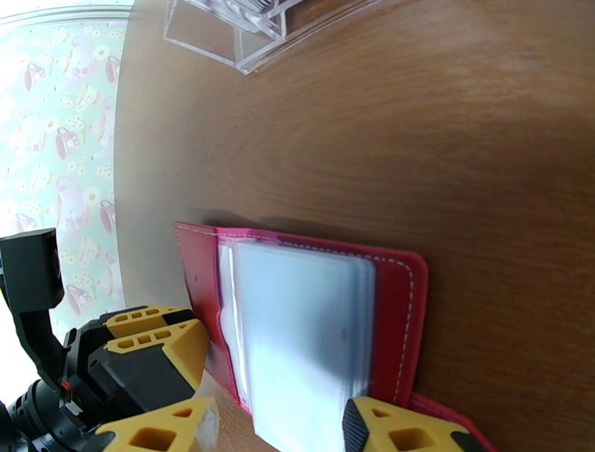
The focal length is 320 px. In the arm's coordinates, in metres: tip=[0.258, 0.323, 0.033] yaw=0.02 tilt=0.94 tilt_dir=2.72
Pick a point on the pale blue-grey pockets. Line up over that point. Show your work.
Pale blue-grey pockets: at (304, 327)
Going straight down, the gripper lands at: (331, 387)
Gap right in the picture ≈ -0.012 m
Gap up in the picture ≈ 0.019 m
Picture right, in the arm's axes = (cos(yaw), sin(yaw)) = (cos(0.02), sin(0.02)) = (1.000, 0.020)
Picture up, in the arm's axes = (-sin(yaw), cos(yaw)) = (-0.020, 1.000)
Move = gap right × picture right + gap up × picture up = -0.012 × (1.000, 0.020) + 0.019 × (-0.020, 1.000) = (-0.012, 0.019) m
Goal = tip + move = (0.258, 0.323) + (-0.012, 0.019) = (0.246, 0.342) m
Length of the move = √((-0.012)² + 0.019²) = 0.022 m
Lined up before the move (within 0.02 m)? 0.022 ≥ 0.02, so no
